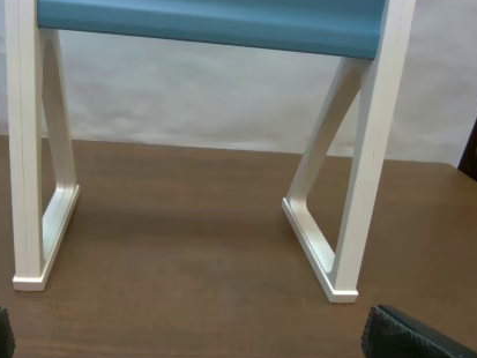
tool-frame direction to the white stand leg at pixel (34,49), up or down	up
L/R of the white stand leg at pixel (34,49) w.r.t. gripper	left
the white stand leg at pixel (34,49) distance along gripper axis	21 centimeters
